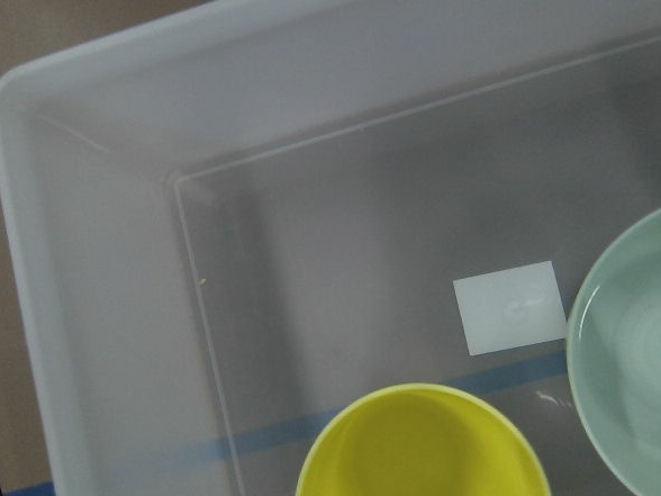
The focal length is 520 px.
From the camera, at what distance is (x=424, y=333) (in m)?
0.242

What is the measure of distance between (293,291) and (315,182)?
55 millimetres

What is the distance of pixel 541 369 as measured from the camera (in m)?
0.233

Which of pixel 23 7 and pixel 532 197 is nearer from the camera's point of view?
pixel 532 197

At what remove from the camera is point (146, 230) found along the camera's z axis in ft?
0.793

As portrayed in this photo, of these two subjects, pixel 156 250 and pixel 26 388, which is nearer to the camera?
pixel 156 250

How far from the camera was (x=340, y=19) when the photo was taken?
0.179 meters

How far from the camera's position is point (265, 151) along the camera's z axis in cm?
26.2

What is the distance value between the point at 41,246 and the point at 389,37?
0.471 feet

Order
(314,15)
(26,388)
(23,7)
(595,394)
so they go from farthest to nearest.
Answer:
1. (23,7)
2. (26,388)
3. (595,394)
4. (314,15)

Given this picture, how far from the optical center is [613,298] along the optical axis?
0.228 meters

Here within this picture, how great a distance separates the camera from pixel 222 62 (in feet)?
0.613

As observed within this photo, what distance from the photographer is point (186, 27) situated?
0.543 ft

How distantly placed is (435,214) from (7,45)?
0.256 metres

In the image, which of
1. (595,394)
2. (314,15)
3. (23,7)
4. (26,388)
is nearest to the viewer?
(314,15)

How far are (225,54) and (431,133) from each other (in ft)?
0.361

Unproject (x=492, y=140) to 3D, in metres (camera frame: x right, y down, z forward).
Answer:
(0.077, -0.051, 0.246)

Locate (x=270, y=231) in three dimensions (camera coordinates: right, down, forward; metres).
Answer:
(-0.030, -0.008, 0.259)

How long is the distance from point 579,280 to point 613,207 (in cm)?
3.7

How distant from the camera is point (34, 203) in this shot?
175 mm

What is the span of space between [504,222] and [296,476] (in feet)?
0.502

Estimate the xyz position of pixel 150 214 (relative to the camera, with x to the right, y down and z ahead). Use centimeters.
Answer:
(-8.5, -1.6, 24.7)

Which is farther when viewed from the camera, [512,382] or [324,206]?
[324,206]
